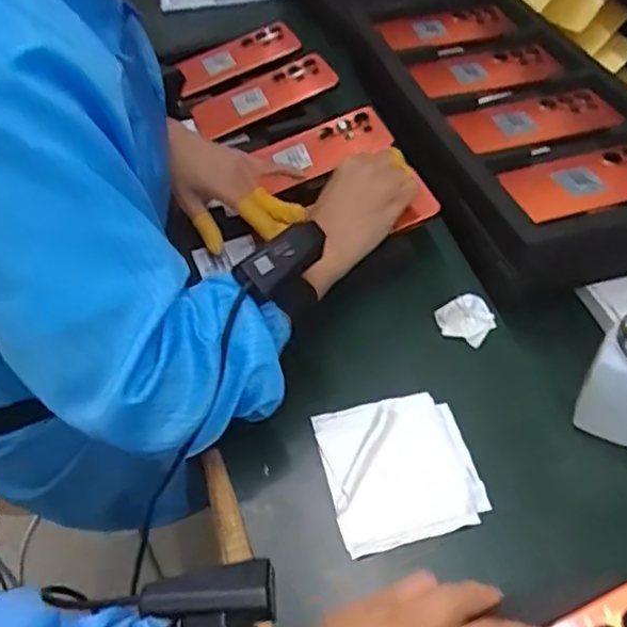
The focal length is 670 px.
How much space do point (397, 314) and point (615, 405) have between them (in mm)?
183

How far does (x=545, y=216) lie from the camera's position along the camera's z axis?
0.540 m

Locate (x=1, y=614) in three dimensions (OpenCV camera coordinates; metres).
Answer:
(-0.153, 0.148, 0.322)

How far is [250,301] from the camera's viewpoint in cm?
45.2

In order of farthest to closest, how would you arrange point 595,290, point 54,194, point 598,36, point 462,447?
point 598,36 → point 595,290 → point 462,447 → point 54,194

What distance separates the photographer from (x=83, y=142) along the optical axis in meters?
0.371

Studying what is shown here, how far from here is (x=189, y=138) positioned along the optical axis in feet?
1.814

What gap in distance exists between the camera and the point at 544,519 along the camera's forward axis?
1.589ft

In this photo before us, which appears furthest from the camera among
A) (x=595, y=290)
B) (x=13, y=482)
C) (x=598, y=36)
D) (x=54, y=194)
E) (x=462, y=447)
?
(x=598, y=36)

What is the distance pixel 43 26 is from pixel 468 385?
0.387 m

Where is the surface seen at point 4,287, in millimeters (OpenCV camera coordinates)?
(-183, -15, 399)

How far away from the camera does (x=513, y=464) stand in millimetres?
511

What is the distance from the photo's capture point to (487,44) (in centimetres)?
71.5

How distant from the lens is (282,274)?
46.9 cm

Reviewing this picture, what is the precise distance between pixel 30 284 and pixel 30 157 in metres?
0.081

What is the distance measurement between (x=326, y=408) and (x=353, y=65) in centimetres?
36.8

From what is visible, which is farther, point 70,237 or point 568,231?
point 568,231

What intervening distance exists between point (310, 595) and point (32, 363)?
23.2 cm

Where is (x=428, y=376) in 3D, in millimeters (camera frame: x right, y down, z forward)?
(94, 52, 546)

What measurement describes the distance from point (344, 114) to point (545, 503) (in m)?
0.410

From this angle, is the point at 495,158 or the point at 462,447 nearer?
the point at 462,447

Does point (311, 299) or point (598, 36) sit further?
point (598, 36)

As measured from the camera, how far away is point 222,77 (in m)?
0.717
